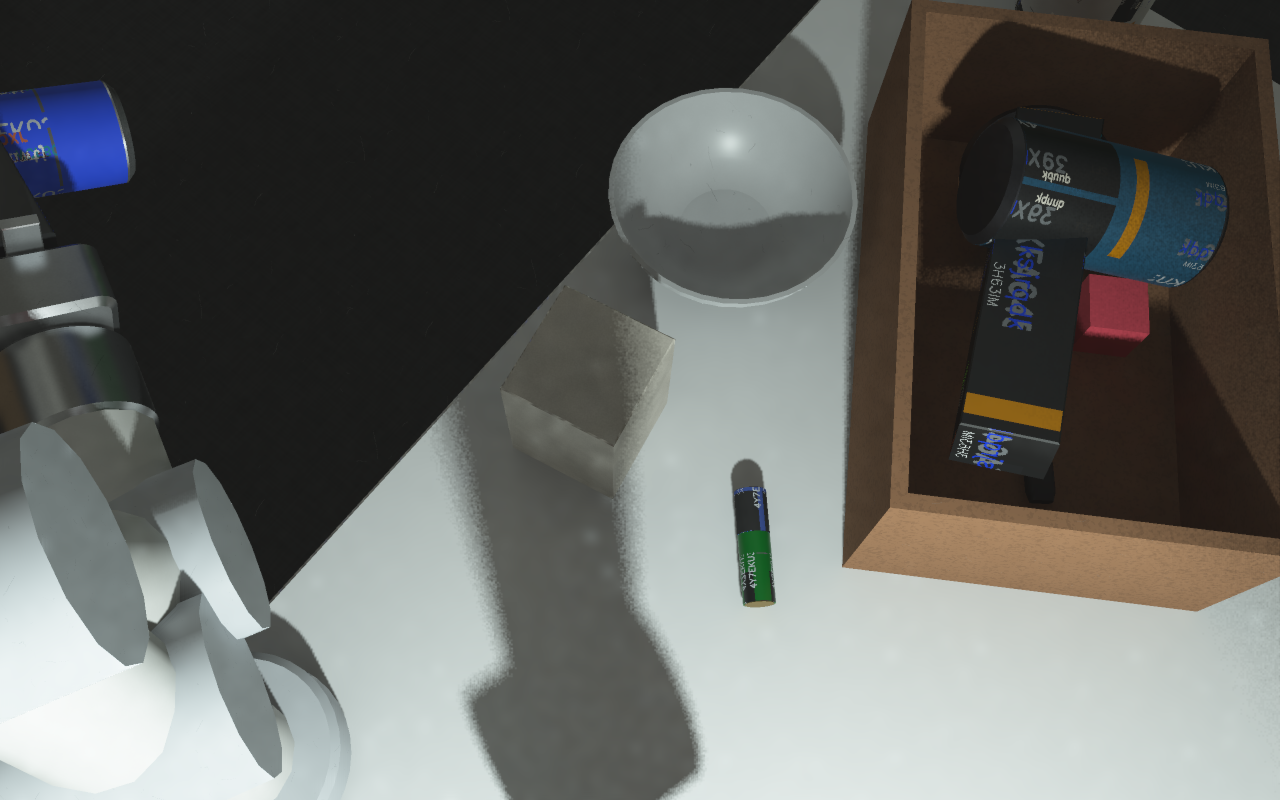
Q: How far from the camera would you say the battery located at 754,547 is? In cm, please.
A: It's roughly 64.6 centimetres from the lens.
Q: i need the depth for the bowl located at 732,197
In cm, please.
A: The depth is 74.3 centimetres.
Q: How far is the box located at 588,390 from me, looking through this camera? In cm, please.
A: That's 59.7 centimetres.
